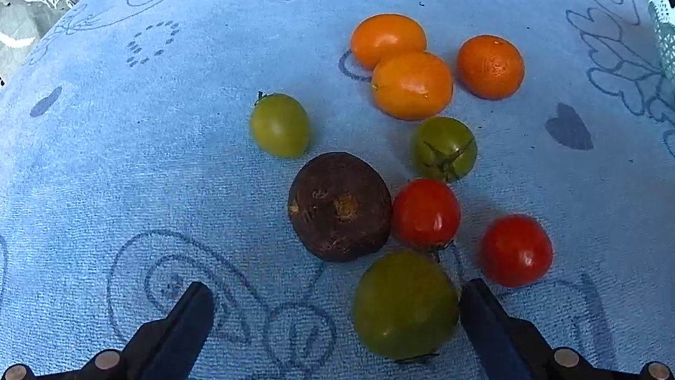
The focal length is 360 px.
1. Would you say the dark brown round fruit at <338, 200> is narrower than 2 centimetres? Yes or no?
no
2. Which way across the photo must the dark brown round fruit at <338, 200> be dragged so that it reaches the blue patterned cloth at <113, 179>? Answer right or left.
left
3. Is the green tomato at <403, 301> to the right of the blue patterned cloth at <113, 179> or to the left of it, in the image?
right
4. Getting the green tomato at <403, 301> to the red tomato at <517, 245> means moving it which way on screen, right or left?
right
5. Relative to the photo, should the blue patterned cloth at <113, 179> be pushed down or up so it arrives at the red tomato at <517, 245>?
down
